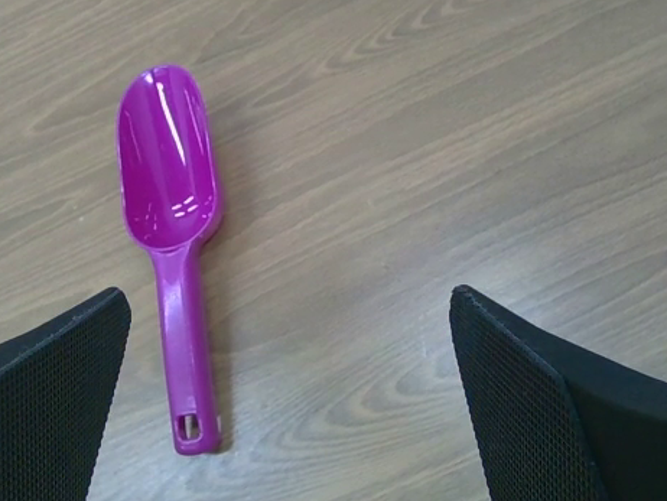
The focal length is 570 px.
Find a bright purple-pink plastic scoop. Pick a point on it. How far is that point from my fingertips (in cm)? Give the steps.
Where the fingertips would meet: at (285, 301), depth ≈ 14.9 cm
Bright purple-pink plastic scoop: at (171, 198), depth ≈ 35.5 cm
Forward = object depth - fingertip depth = 35.5 - 14.9 = 20.6 cm
Right of the fingertips ≈ -8.0 cm
Down from the fingertips ≈ -3.7 cm
Straight-line distance = √(forward² + right² + down²) = √(20.6² + (-8.0)² + (-3.7)²) = 22.4 cm
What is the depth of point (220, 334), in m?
0.340
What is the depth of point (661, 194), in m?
0.318
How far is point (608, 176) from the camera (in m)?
0.328
